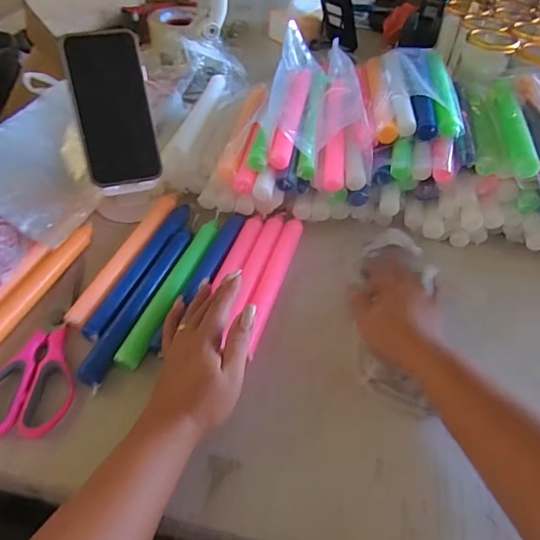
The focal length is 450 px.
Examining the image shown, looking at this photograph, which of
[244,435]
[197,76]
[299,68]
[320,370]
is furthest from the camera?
[197,76]

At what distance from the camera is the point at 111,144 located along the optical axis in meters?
0.507

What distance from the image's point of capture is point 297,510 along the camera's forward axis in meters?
0.358

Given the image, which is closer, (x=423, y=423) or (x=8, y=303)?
(x=423, y=423)

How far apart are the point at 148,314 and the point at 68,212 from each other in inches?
6.38

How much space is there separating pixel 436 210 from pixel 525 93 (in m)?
0.209

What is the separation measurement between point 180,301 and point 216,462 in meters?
0.151

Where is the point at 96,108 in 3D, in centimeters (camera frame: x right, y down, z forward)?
(-19.4, -18.0, 49.8)

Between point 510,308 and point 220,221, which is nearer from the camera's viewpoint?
point 510,308

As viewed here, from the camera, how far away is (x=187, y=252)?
0.509 metres

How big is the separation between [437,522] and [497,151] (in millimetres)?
382

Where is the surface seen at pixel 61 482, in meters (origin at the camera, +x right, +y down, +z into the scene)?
(-0.172, 0.175, 0.369)

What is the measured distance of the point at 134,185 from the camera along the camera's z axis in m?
0.517

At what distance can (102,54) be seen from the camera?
0.487 m

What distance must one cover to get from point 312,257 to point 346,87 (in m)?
0.238

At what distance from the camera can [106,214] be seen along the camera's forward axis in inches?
21.97

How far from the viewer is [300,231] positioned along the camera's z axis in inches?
21.31

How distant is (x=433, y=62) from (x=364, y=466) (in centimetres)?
53.5

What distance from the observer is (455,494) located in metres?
0.355

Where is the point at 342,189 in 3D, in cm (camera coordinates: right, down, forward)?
(8.5, -9.5, 52.8)

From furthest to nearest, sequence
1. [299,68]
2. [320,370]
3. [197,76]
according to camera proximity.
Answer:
[197,76] → [299,68] → [320,370]

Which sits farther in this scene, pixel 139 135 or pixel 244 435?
pixel 139 135

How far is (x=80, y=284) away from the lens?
487mm
